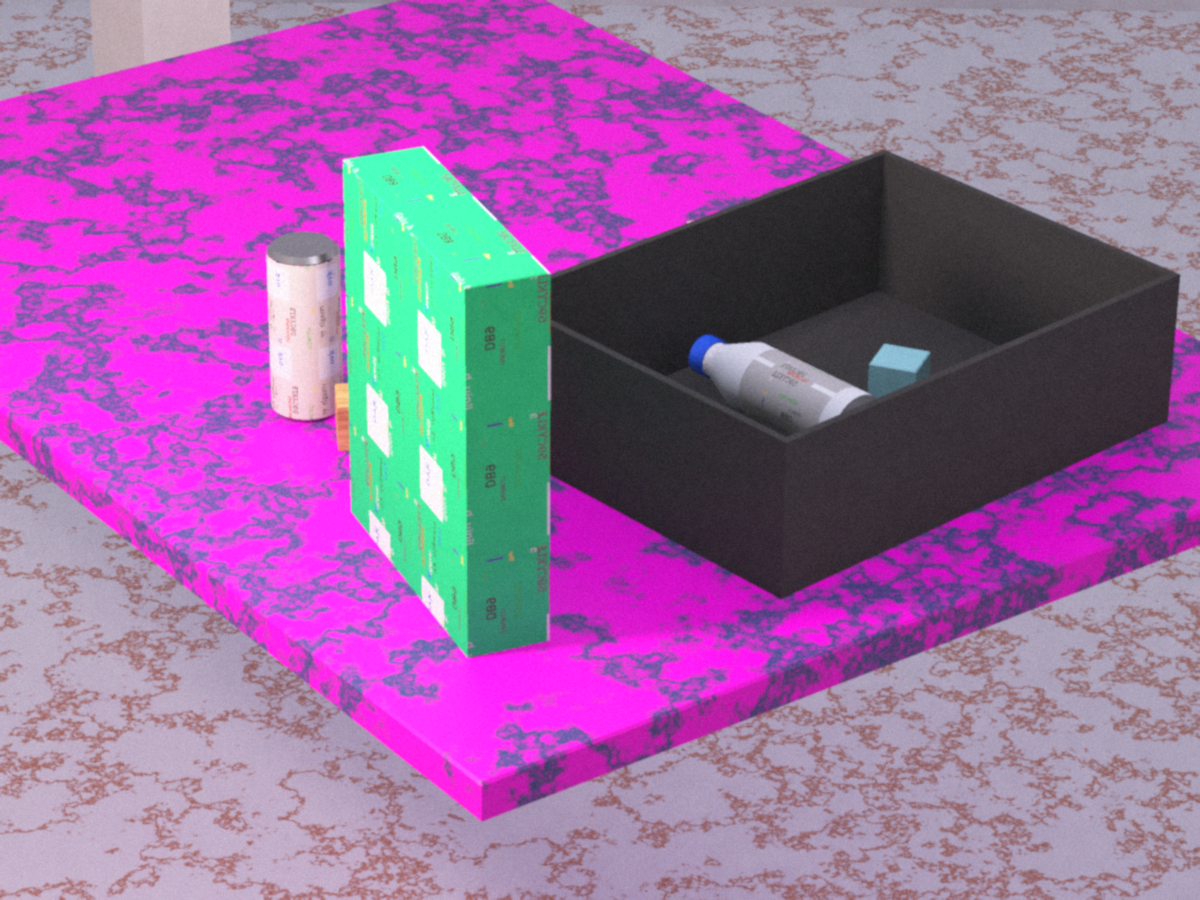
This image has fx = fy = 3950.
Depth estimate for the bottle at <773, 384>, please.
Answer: It's about 9.4 ft away.
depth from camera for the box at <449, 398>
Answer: 8.4 ft from the camera.
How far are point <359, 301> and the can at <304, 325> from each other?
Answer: Around 0.6 ft, point to point.
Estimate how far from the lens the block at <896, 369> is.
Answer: 9.5 ft or so.
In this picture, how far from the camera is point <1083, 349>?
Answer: 9.3 ft from the camera.
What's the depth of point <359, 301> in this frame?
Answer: It's roughly 8.8 ft from the lens.
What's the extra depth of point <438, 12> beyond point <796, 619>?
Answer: About 3.2 ft further away.
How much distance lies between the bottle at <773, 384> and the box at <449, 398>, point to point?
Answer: I'd say 1.3 ft.
